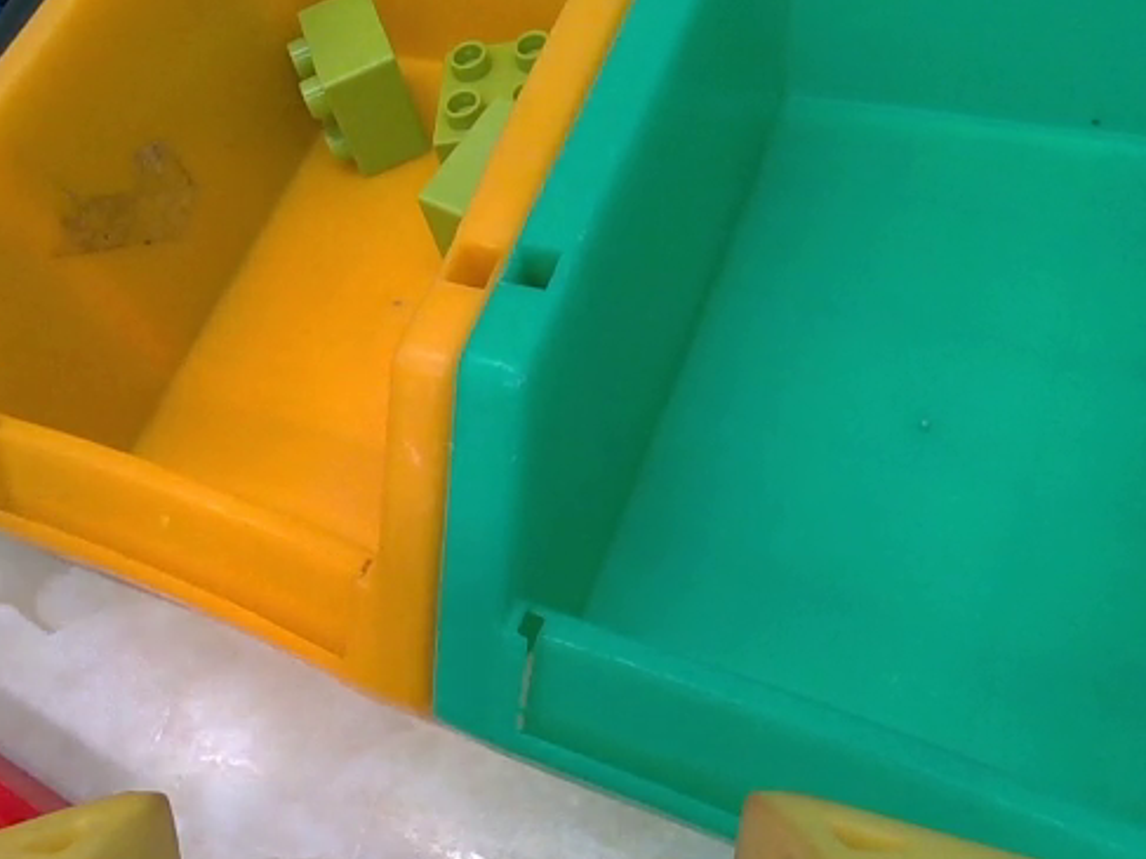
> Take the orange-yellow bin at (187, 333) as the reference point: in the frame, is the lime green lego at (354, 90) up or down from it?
up
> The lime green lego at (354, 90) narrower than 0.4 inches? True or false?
False
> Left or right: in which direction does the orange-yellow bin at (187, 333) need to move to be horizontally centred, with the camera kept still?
right
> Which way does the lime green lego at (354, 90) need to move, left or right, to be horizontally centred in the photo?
right
